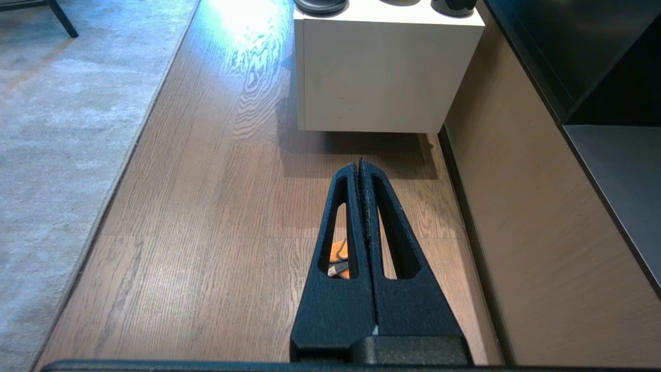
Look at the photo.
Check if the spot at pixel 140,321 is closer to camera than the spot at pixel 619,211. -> No
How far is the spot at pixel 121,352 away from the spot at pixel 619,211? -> 88.2 centimeters
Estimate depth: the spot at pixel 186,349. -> 65.5 centimeters
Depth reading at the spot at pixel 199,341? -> 66.4 centimeters
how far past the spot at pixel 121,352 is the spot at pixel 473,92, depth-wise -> 16.0 centimeters
